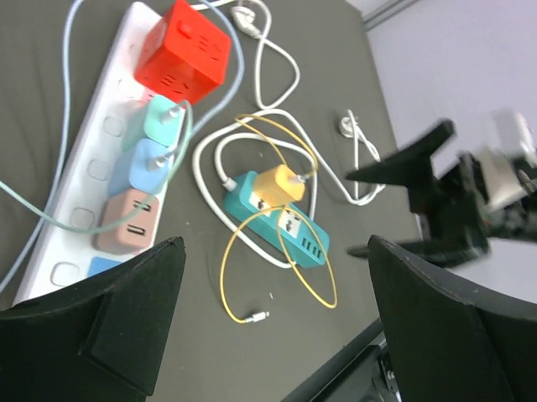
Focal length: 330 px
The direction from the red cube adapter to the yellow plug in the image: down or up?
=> down
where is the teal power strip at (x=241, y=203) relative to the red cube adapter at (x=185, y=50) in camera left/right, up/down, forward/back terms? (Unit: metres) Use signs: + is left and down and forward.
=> [-0.038, 0.129, 0.090]
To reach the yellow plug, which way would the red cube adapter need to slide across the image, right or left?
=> right
